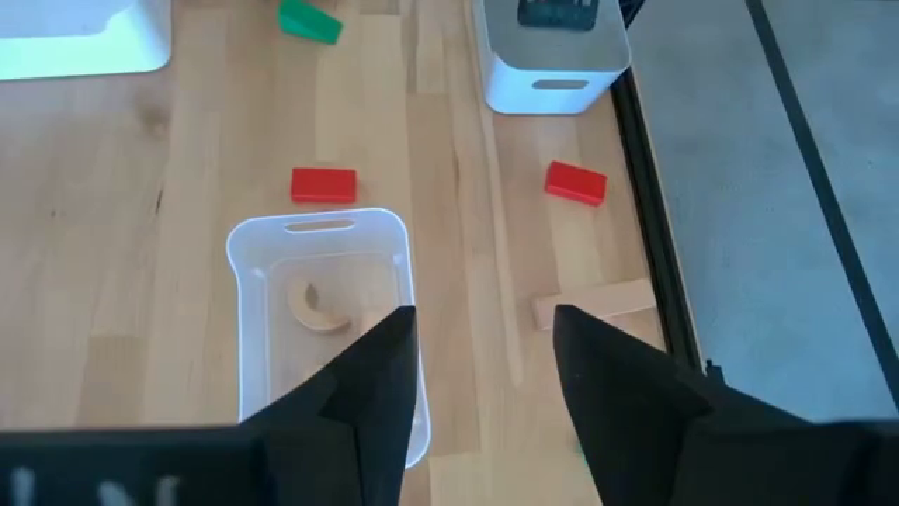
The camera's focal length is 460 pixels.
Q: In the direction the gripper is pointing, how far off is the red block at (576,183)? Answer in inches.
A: 14.8
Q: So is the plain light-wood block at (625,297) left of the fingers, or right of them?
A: right
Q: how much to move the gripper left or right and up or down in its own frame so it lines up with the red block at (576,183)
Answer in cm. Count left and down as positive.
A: [-12.3, 4.7]
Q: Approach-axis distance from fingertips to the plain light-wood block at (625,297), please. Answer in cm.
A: 30.7
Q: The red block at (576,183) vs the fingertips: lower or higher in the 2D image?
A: higher
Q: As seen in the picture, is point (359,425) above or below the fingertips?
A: below
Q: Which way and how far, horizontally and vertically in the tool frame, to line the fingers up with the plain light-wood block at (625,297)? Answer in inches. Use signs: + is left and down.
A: [-6.4, 5.7]
